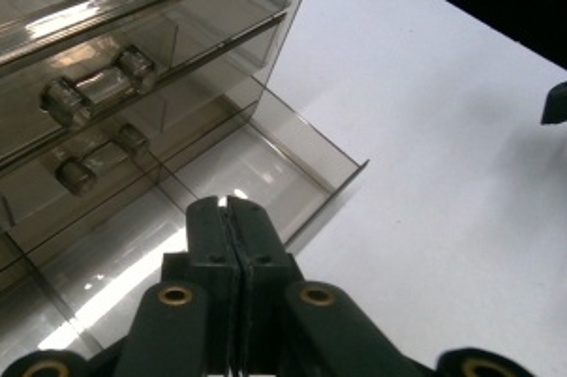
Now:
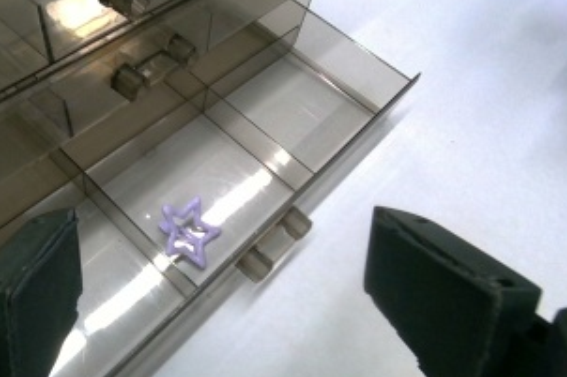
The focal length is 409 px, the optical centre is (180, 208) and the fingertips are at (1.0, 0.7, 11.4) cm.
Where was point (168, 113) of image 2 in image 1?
[120, 190]
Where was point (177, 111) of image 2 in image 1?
[131, 187]
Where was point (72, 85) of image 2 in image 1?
[12, 181]
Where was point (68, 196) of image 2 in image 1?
[8, 276]
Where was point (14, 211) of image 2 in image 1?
out of view
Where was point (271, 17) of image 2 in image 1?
[234, 92]
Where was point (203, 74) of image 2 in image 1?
[159, 149]
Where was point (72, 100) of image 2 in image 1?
[11, 195]
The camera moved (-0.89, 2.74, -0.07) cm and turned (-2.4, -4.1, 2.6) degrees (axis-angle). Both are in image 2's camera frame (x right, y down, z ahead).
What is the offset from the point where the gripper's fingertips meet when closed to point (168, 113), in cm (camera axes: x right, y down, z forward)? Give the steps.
Match in image 1: (120, 190)
Lens distortion: small
With the camera's turn undone = (120, 190) rotated by (2.4, 4.1, -2.6) degrees = (148, 175)
Shift in y = 175 - 113 = 62 px
Pixels from centre = 175 - 208 = -33 px
Depth = (focal length * move down - pixels from centre * move ahead) / shift = (409 * 2.74 - (-33) * (-0.07)) / 62 = (1120.66 - 2.31) / 62 = 1118.35 / 62 = 18.0 cm
Right of the camera = (x - centre x) * depth / focal length = (168 - 180) * 18.0 / 409 = -0.5 cm
Down from the camera = (y - centre y) * depth / focal length = (113 - 208) * 18.0 / 409 = -4.2 cm
From the fingertips = (right, down, depth) - fingertips = (-0.5, -4.2, 18.0) - (1.0, 0.7, 11.4) = (-1.5, -4.9, 6.6) cm
If I closed now, would that point be between the fingertips? no
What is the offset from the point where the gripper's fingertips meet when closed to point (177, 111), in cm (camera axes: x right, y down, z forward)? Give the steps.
Match in image 1: (131, 187)
Lens distortion: small
With the camera's turn undone = (131, 187) rotated by (2.4, 4.1, -2.6) degrees = (159, 172)
Shift in y = 172 - 111 = 61 px
Pixels from centre = 172 - 208 = -36 px
Depth = (focal length * move down - pixels from centre * move ahead) / shift = (409 * 2.74 - (-36) * (-0.07)) / 61 = (1120.66 - 2.52) / 61 = 1118.14 / 61 = 18.3 cm
Right of the camera = (x - centre x) * depth / focal length = (177 - 180) * 18.3 / 409 = -0.1 cm
Down from the camera = (y - centre y) * depth / focal length = (111 - 208) * 18.3 / 409 = -4.3 cm
From the fingertips = (right, down, depth) - fingertips = (-0.1, -4.3, 18.3) - (1.0, 0.7, 11.4) = (-1.1, -5.0, 6.9) cm
If I closed now, would that point be between the fingertips? no
